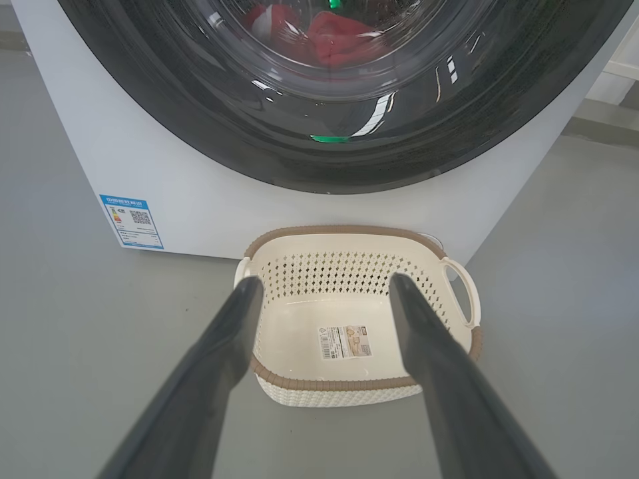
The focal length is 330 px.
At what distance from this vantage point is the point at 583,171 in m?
1.020

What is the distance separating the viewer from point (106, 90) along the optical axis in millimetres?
350

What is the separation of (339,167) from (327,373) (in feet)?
0.915

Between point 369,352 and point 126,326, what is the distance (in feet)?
1.138

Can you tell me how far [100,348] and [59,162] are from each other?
0.417 m

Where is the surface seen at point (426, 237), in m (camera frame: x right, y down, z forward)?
(0.168, -0.002, 0.506)

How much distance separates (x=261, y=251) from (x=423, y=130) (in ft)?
0.829

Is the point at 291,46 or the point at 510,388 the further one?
the point at 510,388

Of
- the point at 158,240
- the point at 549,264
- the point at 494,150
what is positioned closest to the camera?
the point at 494,150

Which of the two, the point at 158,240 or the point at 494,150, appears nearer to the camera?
the point at 494,150

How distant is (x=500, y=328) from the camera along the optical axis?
0.559 meters

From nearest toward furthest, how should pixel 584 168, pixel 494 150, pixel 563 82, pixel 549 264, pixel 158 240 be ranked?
pixel 563 82 < pixel 494 150 < pixel 158 240 < pixel 549 264 < pixel 584 168

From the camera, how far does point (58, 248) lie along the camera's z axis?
508 millimetres

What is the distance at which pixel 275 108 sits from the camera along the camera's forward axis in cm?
35.9

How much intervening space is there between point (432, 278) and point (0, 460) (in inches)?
22.97

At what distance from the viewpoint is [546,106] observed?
0.323 m

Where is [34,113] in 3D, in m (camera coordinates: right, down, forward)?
(-0.631, -0.280, 0.719)

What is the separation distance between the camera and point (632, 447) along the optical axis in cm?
45.4

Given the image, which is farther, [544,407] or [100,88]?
[544,407]

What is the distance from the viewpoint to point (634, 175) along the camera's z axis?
1078 mm

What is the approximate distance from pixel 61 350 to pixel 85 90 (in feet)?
1.051

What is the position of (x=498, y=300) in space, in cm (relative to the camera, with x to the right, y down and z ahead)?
(33.9, 11.6, 60.2)

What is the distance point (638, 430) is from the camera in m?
0.475
